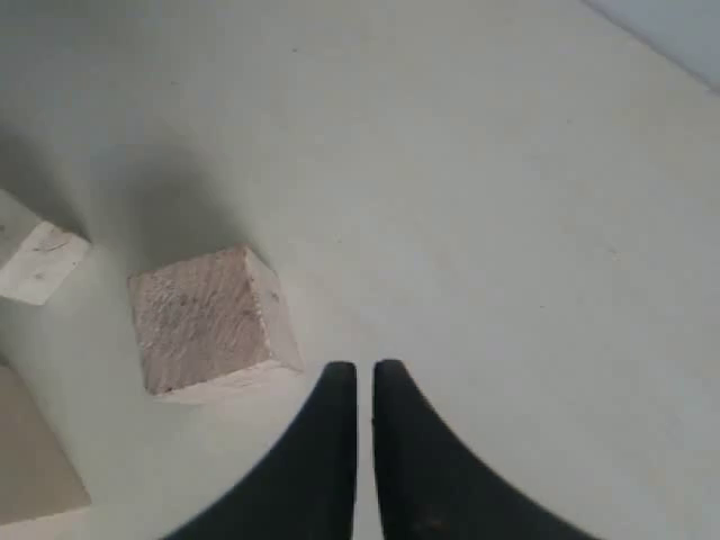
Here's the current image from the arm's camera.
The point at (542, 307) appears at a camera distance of 24.9 centimeters.
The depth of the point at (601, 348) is 24.0 centimeters.
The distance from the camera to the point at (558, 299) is 24.9 centimeters.
